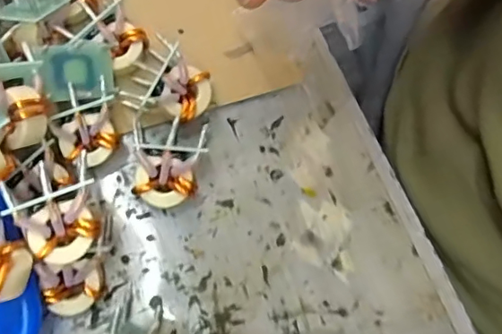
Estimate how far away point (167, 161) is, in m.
0.236
